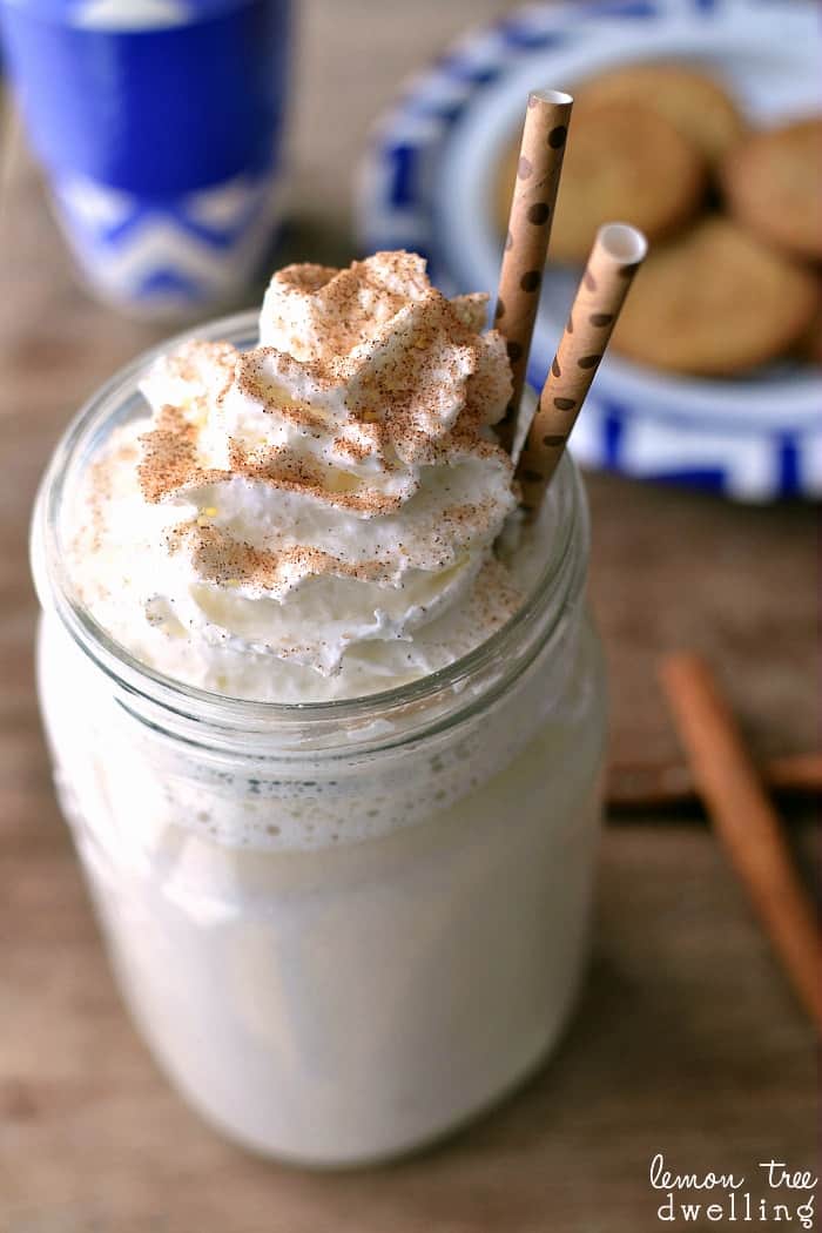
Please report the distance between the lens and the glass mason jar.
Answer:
317 mm
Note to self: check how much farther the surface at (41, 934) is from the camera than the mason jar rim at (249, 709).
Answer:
113 mm
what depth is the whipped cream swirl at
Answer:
297 mm
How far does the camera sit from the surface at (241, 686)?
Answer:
304 mm
